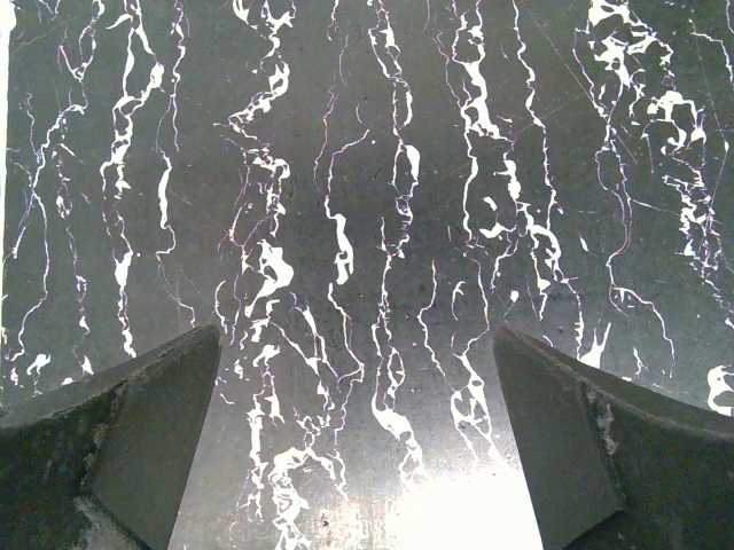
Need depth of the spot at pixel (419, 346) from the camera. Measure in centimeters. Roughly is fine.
Roughly 32 centimetres
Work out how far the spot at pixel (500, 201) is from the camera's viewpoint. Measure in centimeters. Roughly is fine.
Roughly 32 centimetres
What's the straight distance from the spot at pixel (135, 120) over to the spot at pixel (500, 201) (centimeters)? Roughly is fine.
Roughly 30 centimetres
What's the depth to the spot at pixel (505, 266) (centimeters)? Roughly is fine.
Roughly 32 centimetres
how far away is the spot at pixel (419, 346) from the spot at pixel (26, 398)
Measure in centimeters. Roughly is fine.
Roughly 32 centimetres
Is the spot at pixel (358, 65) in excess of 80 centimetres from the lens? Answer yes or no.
No
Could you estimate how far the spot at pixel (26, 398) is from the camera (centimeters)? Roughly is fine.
Roughly 36 centimetres
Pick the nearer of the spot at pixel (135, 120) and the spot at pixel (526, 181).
The spot at pixel (526, 181)
